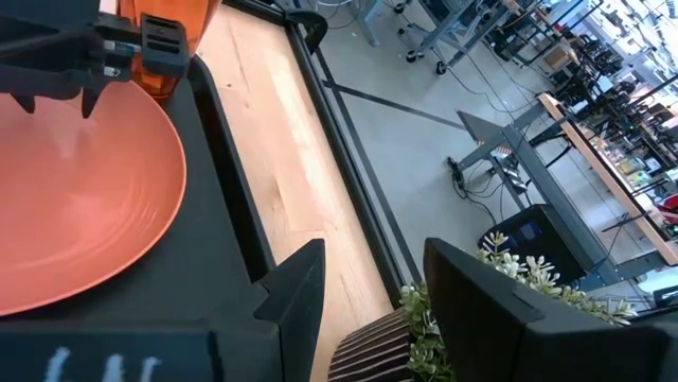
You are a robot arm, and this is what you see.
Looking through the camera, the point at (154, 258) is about twenty-nine centimetres away.
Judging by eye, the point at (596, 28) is three hundred eighty-six centimetres from the camera.
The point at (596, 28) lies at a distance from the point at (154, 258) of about five hundred ten centimetres.
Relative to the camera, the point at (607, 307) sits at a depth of twenty-three centimetres.
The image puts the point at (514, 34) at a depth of four hundred thirty-three centimetres.
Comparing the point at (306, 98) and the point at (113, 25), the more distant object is the point at (306, 98).
